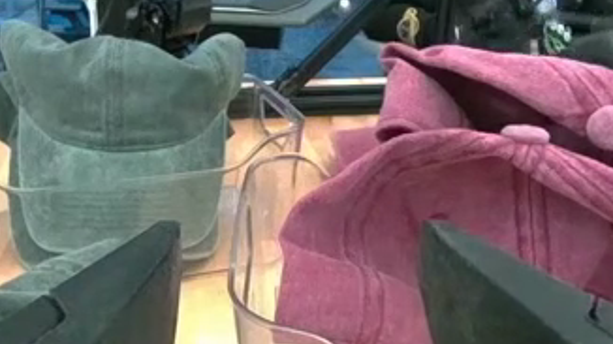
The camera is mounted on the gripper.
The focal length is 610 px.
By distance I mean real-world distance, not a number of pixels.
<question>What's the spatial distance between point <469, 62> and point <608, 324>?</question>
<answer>20.5 centimetres</answer>
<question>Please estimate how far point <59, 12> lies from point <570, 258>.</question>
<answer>115.2 centimetres</answer>
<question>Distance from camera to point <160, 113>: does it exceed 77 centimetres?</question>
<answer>No</answer>
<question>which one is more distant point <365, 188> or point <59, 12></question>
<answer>Point <59, 12></answer>
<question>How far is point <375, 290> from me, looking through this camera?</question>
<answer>25.7 centimetres</answer>
